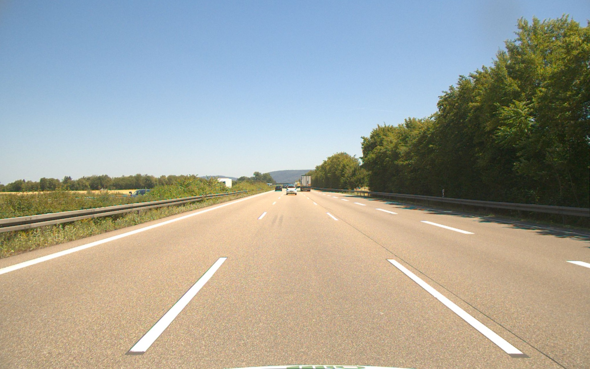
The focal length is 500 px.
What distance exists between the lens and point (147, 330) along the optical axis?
5.24 meters

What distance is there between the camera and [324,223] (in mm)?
20351

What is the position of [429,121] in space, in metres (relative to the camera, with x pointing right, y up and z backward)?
(11.57, 5.10, -44.24)

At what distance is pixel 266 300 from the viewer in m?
6.66

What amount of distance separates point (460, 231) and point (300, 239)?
247 inches

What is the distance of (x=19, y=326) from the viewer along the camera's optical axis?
17.6 feet

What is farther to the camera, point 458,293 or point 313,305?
point 458,293

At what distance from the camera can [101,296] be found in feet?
22.3

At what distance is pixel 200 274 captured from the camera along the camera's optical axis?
8.62 metres

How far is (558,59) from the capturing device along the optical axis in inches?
877

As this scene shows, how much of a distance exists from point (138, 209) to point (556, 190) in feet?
68.1

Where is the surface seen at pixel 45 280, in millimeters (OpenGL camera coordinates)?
(-4111, -1521, -8019)

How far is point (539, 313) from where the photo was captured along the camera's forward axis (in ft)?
20.1

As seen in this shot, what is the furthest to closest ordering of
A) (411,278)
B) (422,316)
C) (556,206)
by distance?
1. (556,206)
2. (411,278)
3. (422,316)

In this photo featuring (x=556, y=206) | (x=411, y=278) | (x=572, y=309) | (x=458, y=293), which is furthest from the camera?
(x=556, y=206)

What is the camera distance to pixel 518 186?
28.7 metres

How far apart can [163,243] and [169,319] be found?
7.63 metres

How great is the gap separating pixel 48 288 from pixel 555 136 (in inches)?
1039

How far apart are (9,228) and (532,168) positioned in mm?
24201

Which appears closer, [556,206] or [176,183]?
[556,206]

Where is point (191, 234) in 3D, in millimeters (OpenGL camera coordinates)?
(-3391, -1565, -15523)

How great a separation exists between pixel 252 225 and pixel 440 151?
24.4 metres

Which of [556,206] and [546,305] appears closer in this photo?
[546,305]
